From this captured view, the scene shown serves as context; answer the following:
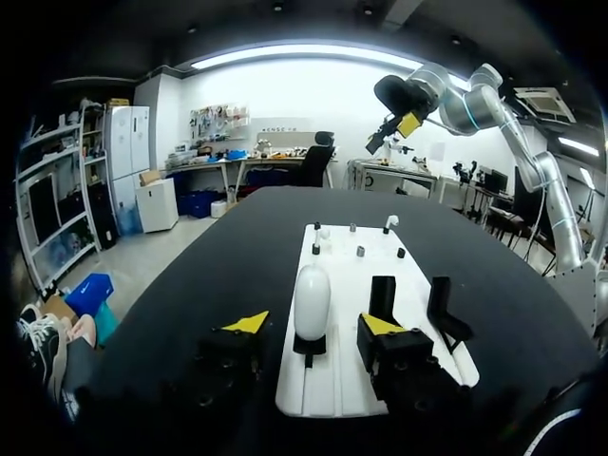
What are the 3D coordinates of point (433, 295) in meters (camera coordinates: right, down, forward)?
(0.105, 0.052, 0.156)

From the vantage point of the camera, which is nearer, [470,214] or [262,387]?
[262,387]

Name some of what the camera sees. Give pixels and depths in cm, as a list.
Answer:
- case [312,300]: 11.9 cm

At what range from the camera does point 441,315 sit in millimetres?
146

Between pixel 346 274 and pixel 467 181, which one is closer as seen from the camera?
pixel 346 274

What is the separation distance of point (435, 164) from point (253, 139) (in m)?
2.737

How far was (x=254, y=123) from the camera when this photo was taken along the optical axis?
2.628 m

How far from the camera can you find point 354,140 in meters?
2.738

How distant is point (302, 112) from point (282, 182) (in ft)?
4.247

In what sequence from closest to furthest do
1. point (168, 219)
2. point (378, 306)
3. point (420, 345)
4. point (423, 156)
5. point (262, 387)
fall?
point (420, 345), point (262, 387), point (378, 306), point (168, 219), point (423, 156)

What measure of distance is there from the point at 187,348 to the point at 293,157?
2625 millimetres

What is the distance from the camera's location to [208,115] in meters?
2.518

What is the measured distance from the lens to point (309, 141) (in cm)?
271.6

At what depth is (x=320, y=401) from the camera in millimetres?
98

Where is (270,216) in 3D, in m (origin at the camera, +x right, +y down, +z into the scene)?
(-0.100, -0.049, 0.413)

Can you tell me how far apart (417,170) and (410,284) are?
2.519 metres

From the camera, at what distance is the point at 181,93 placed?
229.7 centimetres

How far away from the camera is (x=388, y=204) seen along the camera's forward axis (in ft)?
1.792
